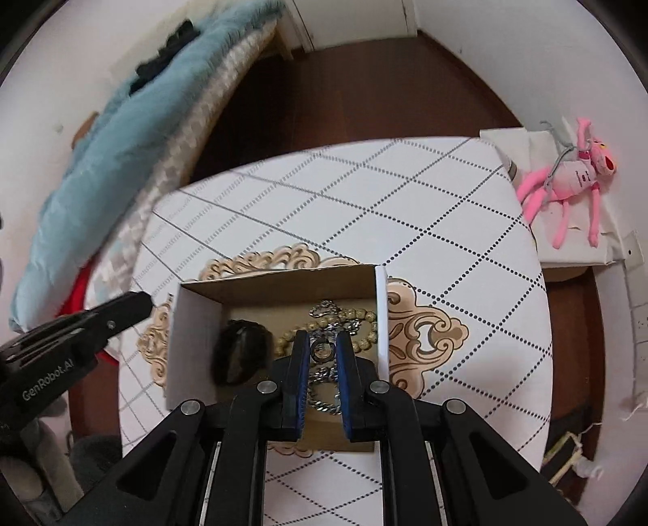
how far behind point (519, 394), depth-wise, is point (471, 234) in cm? Reply in plain English.
Answer: Seen from the camera, point (471, 234) lies further off than point (519, 394) by about 6.1 centimeters.
Quick one: depth of point (328, 387) in cm? Reply in plain English.
Answer: Point (328, 387) sits 20.1 centimeters from the camera.
What's the distance from my viewpoint to point (318, 248) in cm? Reply in plain English.
Answer: The depth of point (318, 248) is 25.1 centimeters.
How far away does point (501, 378) sit from the point where this was shot in cm? Reply in plain English.
Answer: Along the camera's viewing axis, point (501, 378) is 16.0 centimeters out.
